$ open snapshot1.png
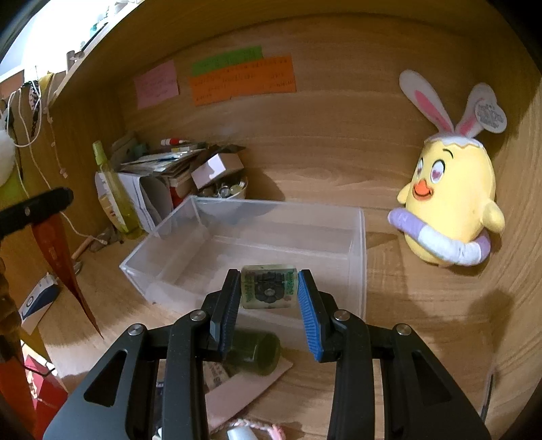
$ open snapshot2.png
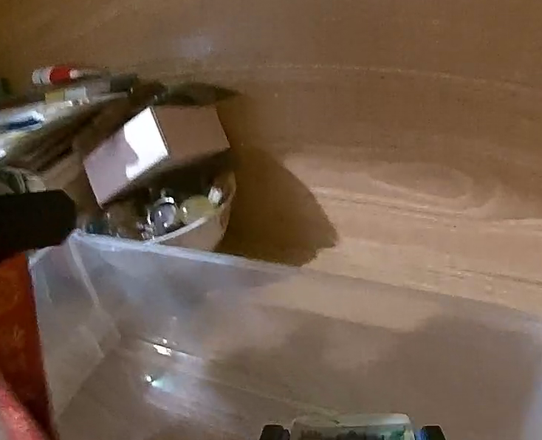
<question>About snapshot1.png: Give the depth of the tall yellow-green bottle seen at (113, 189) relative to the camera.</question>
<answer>~319 millimetres</answer>
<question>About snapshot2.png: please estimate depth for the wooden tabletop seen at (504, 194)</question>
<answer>~253 millimetres</answer>
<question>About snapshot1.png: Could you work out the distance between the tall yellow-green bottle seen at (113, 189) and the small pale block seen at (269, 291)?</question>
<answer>~374 millimetres</answer>
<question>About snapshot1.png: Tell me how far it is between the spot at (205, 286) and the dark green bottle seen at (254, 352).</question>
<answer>~144 millimetres</answer>
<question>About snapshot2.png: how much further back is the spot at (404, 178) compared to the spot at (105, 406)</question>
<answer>~54 millimetres</answer>
